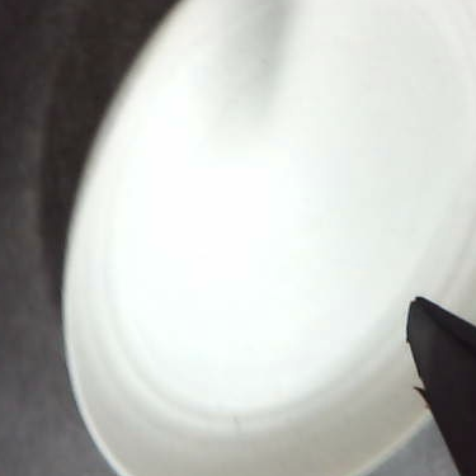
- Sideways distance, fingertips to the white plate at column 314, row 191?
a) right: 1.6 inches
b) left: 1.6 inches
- a)
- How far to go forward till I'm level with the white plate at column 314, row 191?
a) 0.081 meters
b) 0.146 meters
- a)
